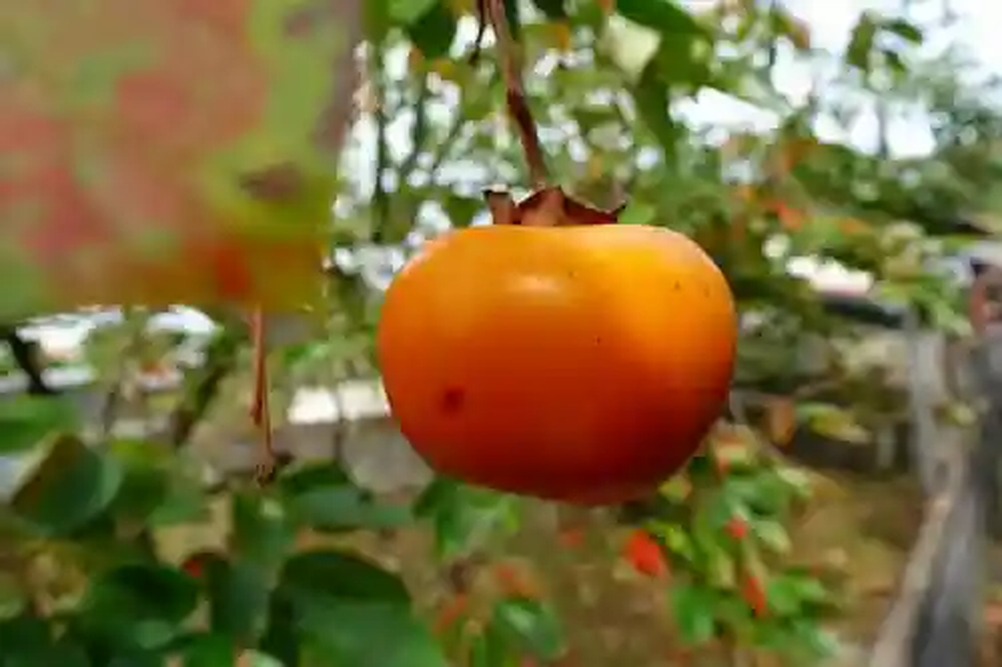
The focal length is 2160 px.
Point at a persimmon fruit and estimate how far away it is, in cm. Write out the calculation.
Position in the image: (558, 353)
Edges: (377, 349), (734, 353)
Size in the image = √((734 - 377)² + (353 - 349)²) = 357 px
Physical size ≈ 7.4 cm
Depth = focal length · physical size / size in the image = 2160 · 7.4 / 357 = 44.8 cm
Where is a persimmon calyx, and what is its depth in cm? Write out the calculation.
Position in the image: (546, 209)
Edges: (487, 205), (618, 215)
Size in the image = √((618 - 487)² + (215 - 205)²) = 131 px
Physical size ≈ 2.9 cm
Depth = focal length · physical size / size in the image = 2160 · 2.9 / 131 = 47.8 cm
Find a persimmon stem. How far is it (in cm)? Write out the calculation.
Position in the image: (261, 399)
Edges: (257, 309), (265, 483)
Size in the image = √((265 - 257)² + (483 - 309)²) = 174 px
Physical size ≈ 4.1 cm
Depth = focal length · physical size / size in the image = 2160 · 4.1 / 174 = 50.9 cm
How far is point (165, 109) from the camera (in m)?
0.286
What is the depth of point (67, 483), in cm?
55.0
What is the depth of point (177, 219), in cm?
28.6
